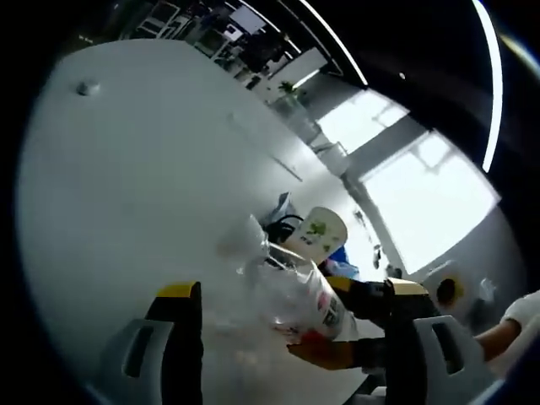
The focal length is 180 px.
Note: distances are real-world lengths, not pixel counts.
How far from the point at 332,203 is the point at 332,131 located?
363.1 centimetres

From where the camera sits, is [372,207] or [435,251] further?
[372,207]

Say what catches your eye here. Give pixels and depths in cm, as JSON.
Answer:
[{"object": "cup", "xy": [316, 232], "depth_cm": 23.2}]

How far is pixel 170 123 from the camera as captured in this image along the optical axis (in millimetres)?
204

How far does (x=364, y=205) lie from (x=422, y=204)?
90.3 cm

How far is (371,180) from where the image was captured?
8.859ft

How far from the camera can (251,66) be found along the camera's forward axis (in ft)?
6.184

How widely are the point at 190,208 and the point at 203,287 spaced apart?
0.085 meters

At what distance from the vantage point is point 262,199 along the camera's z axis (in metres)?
0.308

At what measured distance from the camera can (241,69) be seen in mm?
1909

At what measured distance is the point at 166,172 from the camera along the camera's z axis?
16.7 cm

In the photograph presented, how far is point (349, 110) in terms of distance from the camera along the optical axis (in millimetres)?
3705

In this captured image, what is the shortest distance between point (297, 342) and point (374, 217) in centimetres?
260.2

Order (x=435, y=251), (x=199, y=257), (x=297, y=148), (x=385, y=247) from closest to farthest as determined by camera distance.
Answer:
1. (x=199, y=257)
2. (x=297, y=148)
3. (x=435, y=251)
4. (x=385, y=247)

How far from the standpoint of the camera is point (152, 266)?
0.108 metres

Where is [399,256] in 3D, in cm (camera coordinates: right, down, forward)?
(143.2, 62.4, 192.6)

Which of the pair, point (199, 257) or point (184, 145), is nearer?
point (199, 257)

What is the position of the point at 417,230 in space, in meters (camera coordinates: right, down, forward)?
(1.718, 0.298, 1.925)
